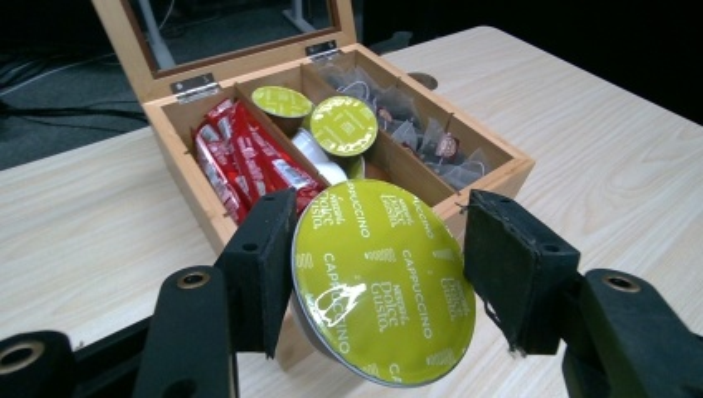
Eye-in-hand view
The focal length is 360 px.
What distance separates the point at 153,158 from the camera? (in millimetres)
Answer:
360 millimetres
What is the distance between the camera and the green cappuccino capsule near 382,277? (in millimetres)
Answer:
90 millimetres
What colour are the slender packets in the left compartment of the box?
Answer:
The slender packets are predominantly red.
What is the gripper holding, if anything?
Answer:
A Dolce Gusto cappuccino capsule
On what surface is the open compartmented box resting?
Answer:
A light wooden table
